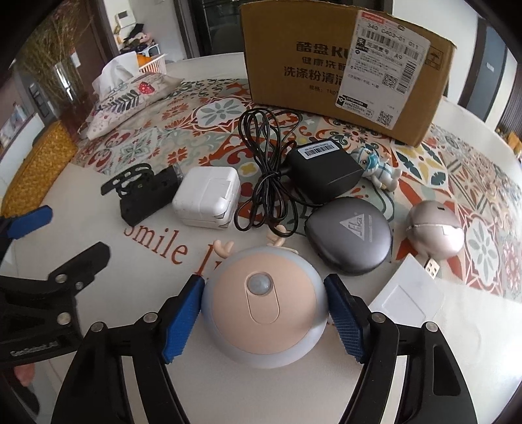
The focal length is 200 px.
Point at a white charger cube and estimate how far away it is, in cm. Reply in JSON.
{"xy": [205, 201], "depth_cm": 13.3}
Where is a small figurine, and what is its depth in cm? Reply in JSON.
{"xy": [379, 173], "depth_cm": 15.0}
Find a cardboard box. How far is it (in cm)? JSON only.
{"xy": [305, 59], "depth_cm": 15.5}
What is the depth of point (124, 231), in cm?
16.3
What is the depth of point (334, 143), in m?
0.154
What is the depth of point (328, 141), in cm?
15.4
